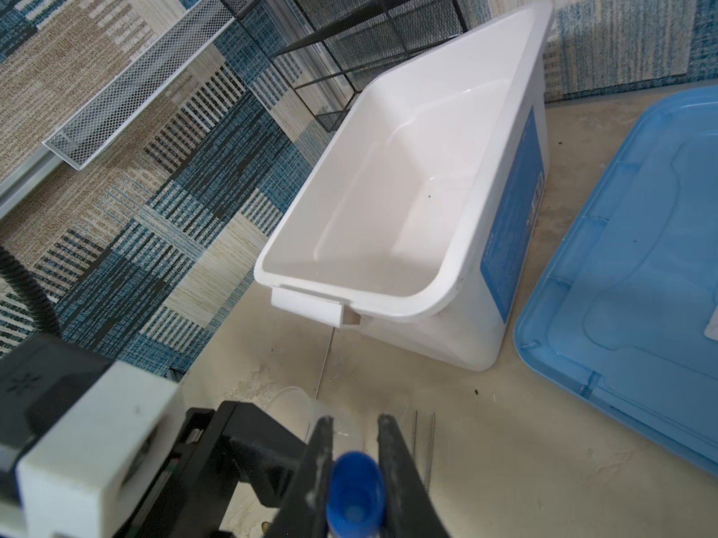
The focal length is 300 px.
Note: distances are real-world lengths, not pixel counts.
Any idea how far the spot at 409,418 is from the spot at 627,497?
0.173 m
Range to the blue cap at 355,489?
0.079 m
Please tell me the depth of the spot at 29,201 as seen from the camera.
0.505 m
